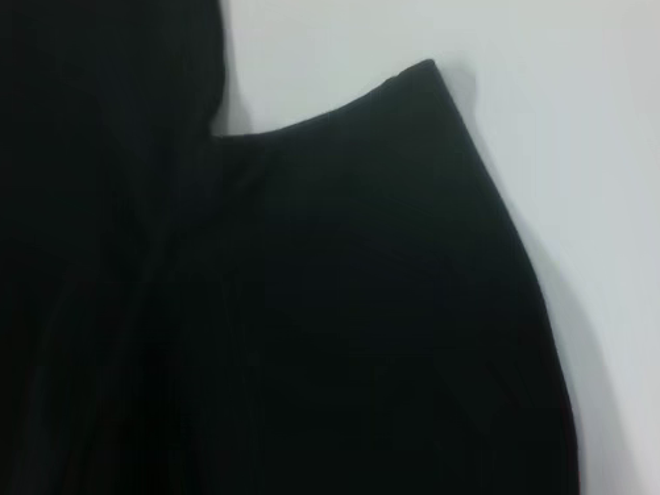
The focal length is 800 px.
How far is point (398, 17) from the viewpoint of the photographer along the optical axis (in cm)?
26.2

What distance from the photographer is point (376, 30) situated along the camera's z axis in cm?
26.4

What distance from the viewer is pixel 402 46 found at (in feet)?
0.851

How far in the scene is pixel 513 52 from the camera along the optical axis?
9.66 inches

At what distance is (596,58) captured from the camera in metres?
0.236

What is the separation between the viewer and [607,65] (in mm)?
234

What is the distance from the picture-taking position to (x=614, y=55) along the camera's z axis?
0.234 meters

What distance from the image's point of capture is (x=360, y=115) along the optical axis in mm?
260

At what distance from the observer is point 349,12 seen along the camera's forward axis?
0.269 metres
